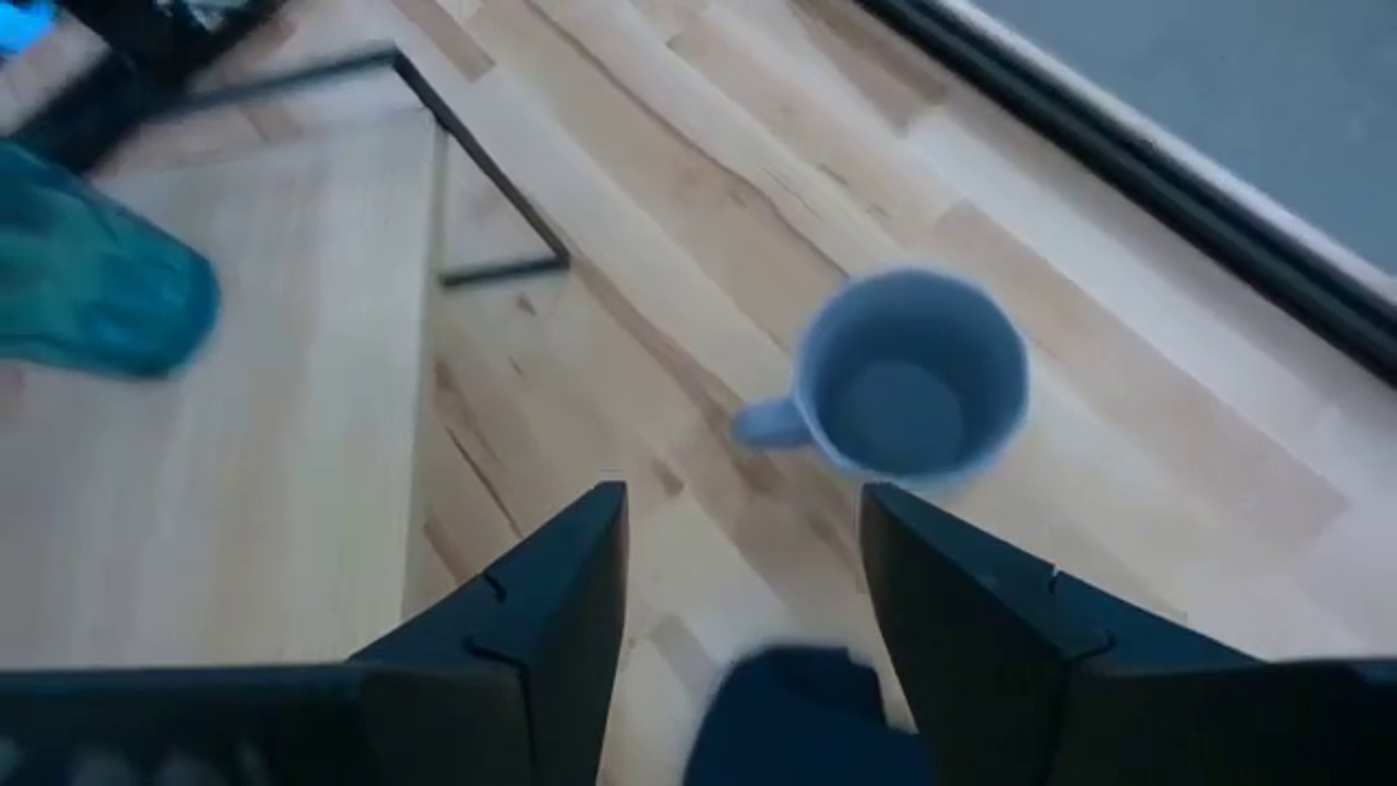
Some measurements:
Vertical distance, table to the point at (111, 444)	5.7in
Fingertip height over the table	10.2in
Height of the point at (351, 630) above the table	5.8in
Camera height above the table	14.5in
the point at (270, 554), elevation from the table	5.8in
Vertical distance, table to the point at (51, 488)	5.7in
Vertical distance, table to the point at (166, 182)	5.8in
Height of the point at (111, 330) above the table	6.9in
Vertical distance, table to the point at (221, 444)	5.8in
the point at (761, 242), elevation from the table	0.0in
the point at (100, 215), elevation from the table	7.6in
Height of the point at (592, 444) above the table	0.0in
